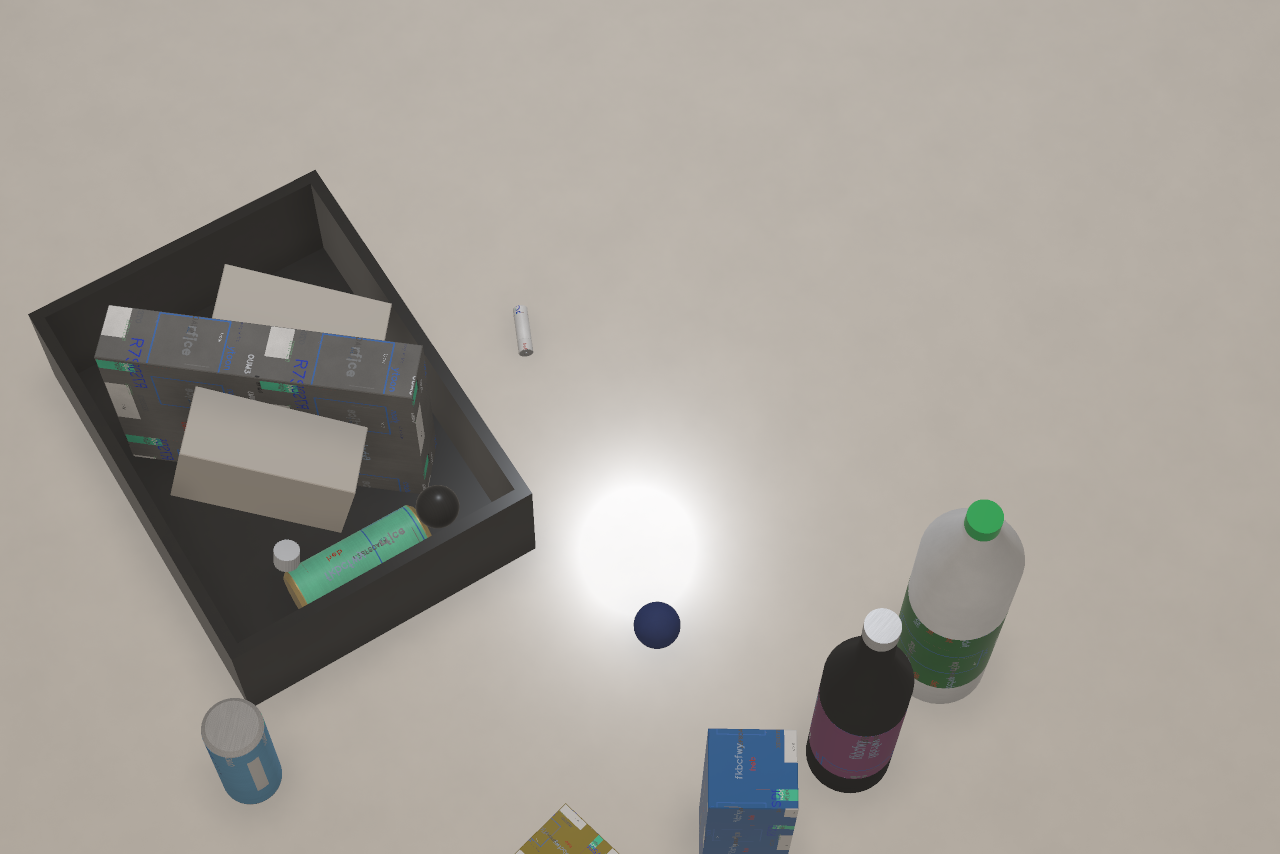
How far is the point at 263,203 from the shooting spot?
225.5 centimetres

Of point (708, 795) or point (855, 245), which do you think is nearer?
point (708, 795)

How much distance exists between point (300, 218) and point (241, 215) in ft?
0.24

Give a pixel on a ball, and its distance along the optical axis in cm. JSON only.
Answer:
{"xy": [657, 625], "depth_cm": 215.2}

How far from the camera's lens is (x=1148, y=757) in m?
2.15

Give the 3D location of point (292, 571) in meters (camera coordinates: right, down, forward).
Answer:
(-0.314, 0.131, 2.161)

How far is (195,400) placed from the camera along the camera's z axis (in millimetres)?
2104

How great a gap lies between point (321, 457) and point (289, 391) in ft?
0.21

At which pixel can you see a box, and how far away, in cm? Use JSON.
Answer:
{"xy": [273, 373], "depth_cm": 208.3}

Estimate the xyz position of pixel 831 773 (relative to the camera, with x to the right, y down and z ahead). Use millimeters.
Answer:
(168, 303, 2094)

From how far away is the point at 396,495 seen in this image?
2249mm

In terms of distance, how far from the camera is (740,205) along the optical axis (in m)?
2.40

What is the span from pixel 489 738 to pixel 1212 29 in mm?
1076

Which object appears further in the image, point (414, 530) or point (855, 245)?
point (855, 245)

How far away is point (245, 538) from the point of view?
87.68 inches

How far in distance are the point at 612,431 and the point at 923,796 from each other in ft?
1.50

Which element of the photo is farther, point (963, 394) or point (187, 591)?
point (963, 394)

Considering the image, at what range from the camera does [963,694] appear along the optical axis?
2.16 meters

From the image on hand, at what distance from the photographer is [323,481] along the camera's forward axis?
2099mm
